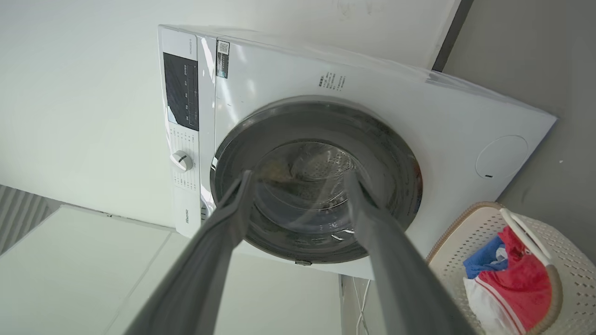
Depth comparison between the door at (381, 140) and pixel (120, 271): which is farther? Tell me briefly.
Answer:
That's pixel (120, 271).
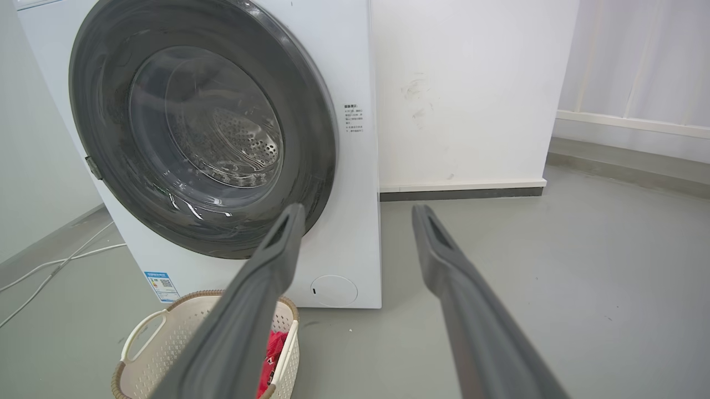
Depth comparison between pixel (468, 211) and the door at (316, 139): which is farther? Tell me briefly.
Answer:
That's pixel (468, 211).
